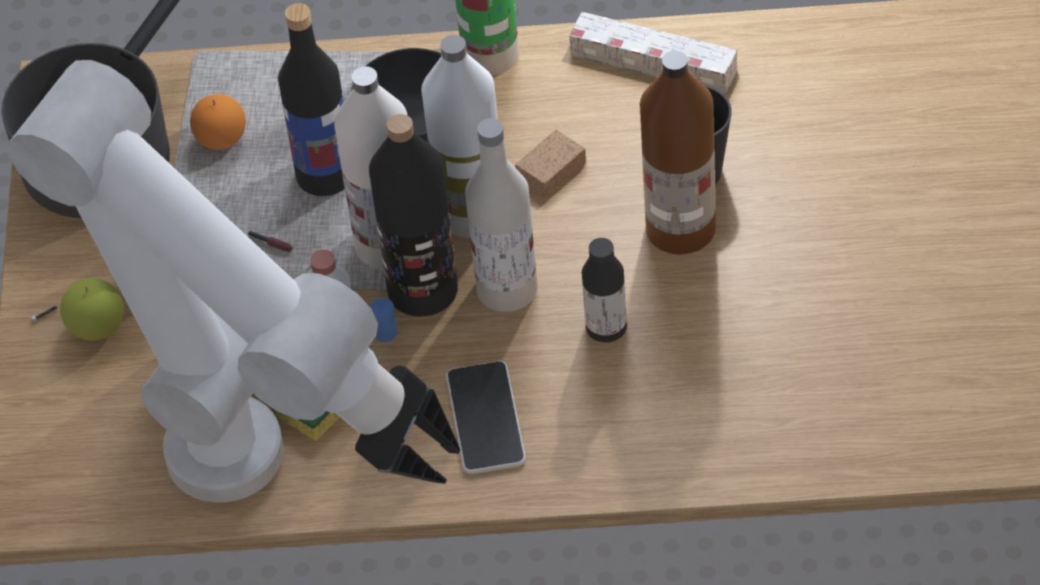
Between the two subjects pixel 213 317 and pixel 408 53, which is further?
pixel 408 53

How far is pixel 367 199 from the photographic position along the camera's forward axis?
3.846 m

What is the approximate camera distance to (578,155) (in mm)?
4014

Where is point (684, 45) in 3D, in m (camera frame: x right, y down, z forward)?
(0.213, -0.320, 4.102)

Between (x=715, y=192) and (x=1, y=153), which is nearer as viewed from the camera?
(x=715, y=192)

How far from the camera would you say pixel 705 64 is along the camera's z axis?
4079mm

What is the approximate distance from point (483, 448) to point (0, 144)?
6.076ft

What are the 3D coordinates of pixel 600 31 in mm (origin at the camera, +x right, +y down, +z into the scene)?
(105, -340, 4126)

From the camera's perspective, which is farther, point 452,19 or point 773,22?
point 452,19

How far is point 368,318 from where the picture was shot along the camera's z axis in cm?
338.7

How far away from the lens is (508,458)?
375.4 cm

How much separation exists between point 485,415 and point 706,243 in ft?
1.226

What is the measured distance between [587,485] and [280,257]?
1.717 ft

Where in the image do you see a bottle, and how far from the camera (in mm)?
[678,158], 3795 mm

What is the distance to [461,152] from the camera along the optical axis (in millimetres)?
3844

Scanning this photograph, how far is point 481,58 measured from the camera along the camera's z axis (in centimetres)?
411.8

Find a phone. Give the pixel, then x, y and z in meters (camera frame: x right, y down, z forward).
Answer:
[485,418], at (-0.041, 0.150, 3.793)

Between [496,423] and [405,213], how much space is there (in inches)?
10.84

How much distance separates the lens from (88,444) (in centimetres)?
381.6
